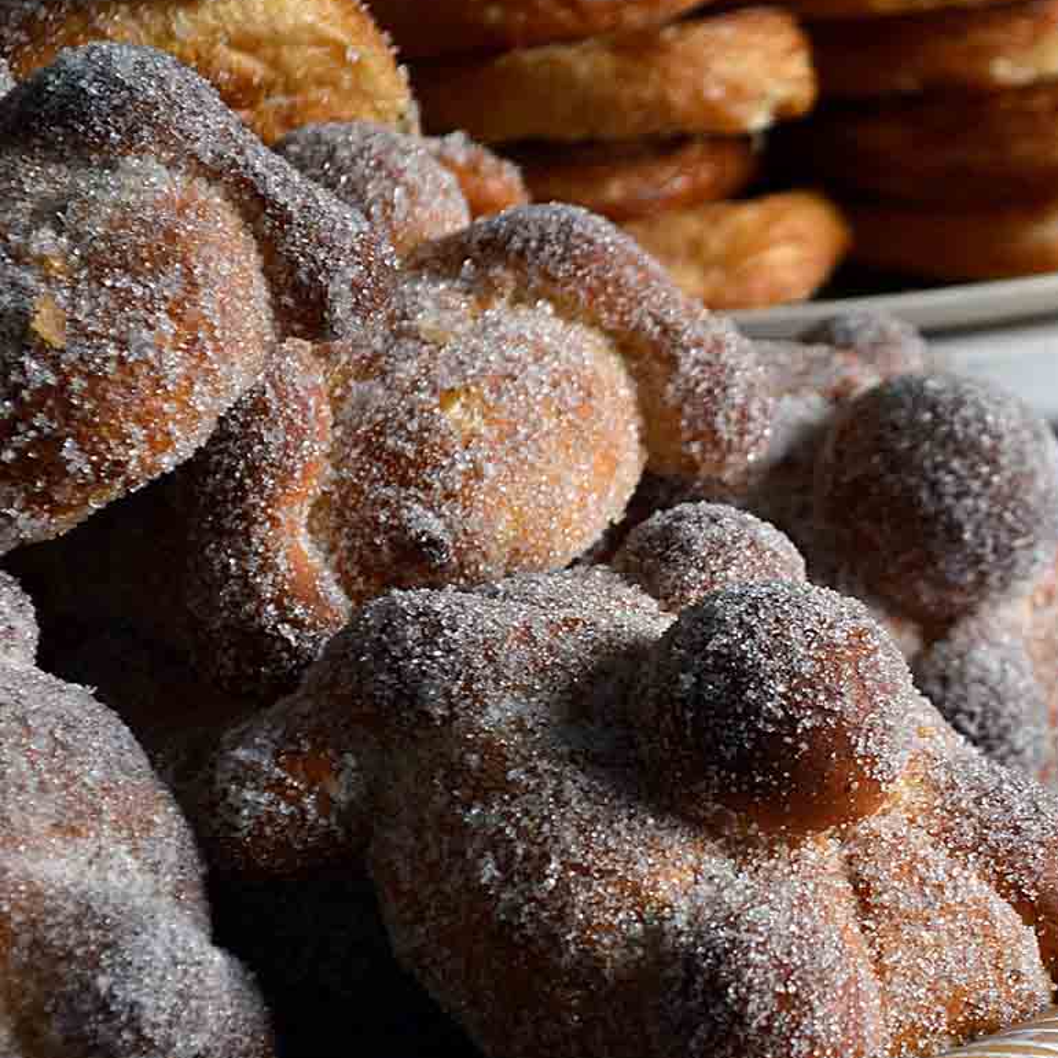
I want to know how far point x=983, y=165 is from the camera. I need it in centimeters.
Around 70.1 centimetres.
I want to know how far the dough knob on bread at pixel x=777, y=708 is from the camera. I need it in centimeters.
Around 39.5 centimetres.
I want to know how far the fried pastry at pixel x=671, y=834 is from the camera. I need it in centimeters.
Around 40.0 centimetres.
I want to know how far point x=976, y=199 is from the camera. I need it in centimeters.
Around 70.7 centimetres.
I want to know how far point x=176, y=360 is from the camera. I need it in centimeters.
Around 40.7 centimetres.
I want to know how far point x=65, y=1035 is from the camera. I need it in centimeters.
Around 38.0 centimetres.
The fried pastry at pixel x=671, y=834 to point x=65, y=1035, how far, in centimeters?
It's about 7.5 centimetres.
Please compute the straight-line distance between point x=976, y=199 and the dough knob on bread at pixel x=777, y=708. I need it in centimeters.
That's roughly 33.5 centimetres.
